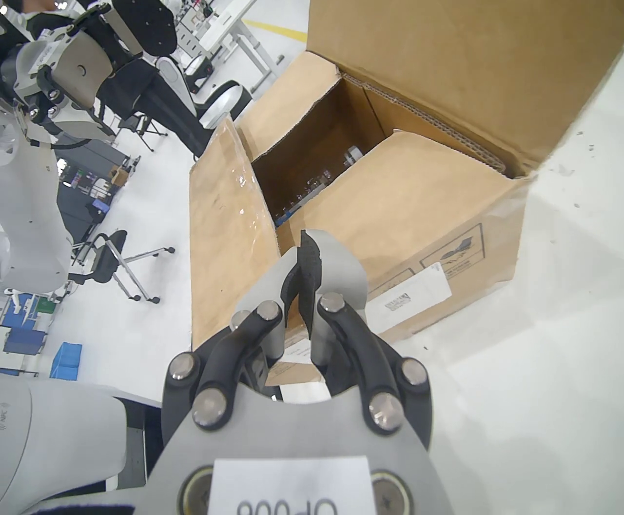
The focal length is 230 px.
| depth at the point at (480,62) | 104 mm. |
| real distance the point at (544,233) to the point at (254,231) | 258 mm. |
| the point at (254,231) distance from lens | 185 mm. |
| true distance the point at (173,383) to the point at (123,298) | 3050 mm. |
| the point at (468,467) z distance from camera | 169 mm. |
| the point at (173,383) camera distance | 62 mm. |
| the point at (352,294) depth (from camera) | 95 mm. |
